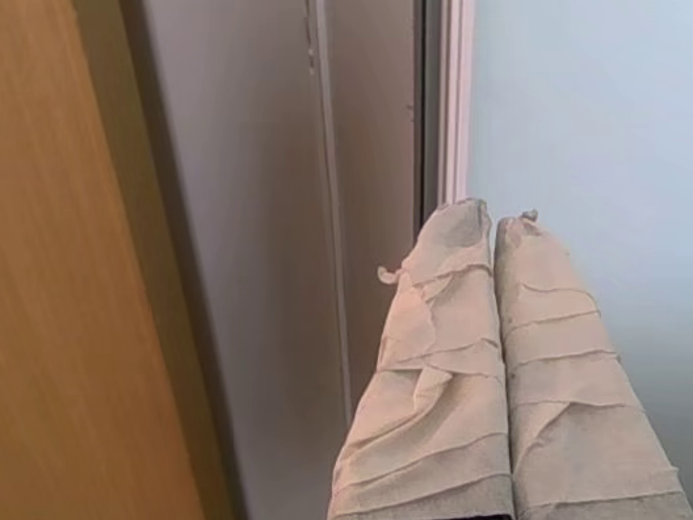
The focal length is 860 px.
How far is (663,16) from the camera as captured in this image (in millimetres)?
441

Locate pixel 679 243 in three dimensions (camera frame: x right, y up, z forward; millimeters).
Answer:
(206, 10, 525)

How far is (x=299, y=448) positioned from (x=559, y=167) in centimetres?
29.5

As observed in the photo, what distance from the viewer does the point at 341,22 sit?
17.97 inches

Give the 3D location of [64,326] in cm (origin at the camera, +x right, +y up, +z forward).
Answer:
(-15.4, -3.7, 48.5)

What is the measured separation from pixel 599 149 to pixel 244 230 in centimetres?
22.1

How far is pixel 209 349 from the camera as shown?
620mm

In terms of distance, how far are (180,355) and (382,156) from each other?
163 millimetres

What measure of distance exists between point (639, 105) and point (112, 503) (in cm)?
41.6

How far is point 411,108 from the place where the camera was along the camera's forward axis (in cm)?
48.5

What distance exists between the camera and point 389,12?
45.2cm

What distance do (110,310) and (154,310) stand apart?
2.3 centimetres

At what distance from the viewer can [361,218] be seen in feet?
1.73

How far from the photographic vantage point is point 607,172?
504mm

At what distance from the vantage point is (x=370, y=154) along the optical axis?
502mm

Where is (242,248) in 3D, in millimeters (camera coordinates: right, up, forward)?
(-66, 7, 556)

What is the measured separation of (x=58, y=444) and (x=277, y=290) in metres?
0.17

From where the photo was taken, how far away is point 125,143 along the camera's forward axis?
0.42 metres
